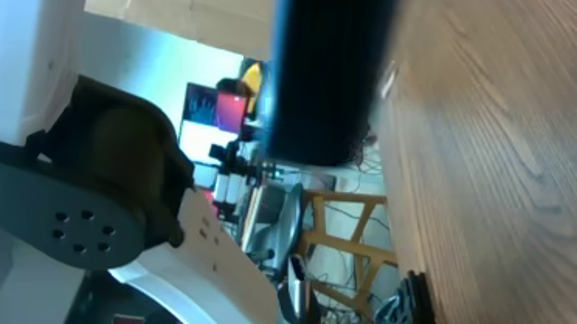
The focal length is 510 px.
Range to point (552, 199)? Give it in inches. 14.9 inches.
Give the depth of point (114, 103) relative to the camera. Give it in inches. 11.8 inches.
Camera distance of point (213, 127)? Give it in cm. 326.4 centimeters.
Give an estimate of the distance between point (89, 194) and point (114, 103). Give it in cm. 7.2 centimeters.
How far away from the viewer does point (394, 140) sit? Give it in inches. 30.5 inches.
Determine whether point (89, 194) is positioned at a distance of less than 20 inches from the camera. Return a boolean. True
